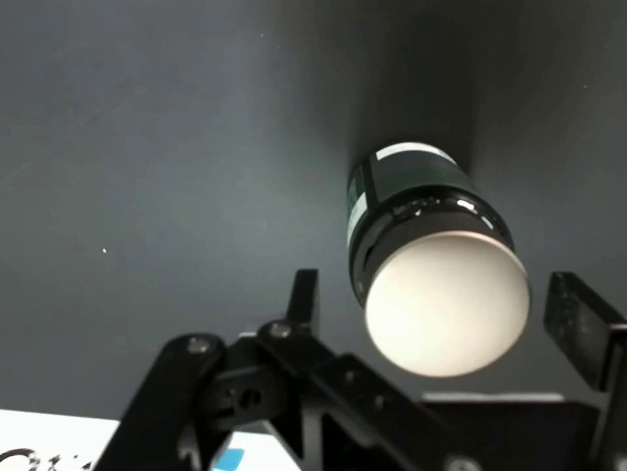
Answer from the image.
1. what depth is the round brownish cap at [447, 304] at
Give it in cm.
Looks like 15.6 cm.
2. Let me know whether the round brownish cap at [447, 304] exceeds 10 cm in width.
no
